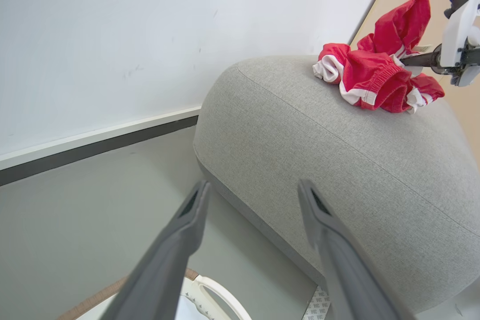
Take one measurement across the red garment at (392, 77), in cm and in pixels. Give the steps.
Physical size ≈ 15.1 cm
Opposite edges: (369, 34), (409, 109)
Apparent size = sqrt((409 - 369)^2 + (109 - 34)^2) = 85 px
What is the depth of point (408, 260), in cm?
29.9
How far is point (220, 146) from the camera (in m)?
0.436
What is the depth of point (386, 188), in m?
0.303
